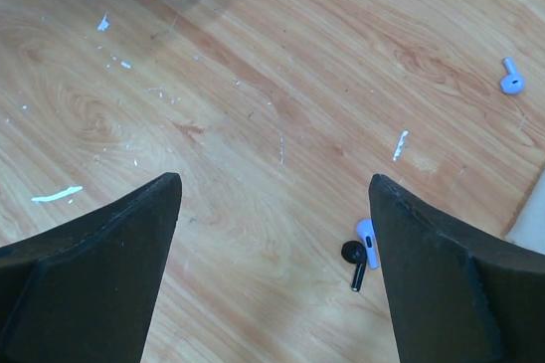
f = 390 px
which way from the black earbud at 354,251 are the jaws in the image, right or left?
left

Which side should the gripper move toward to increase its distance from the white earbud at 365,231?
left

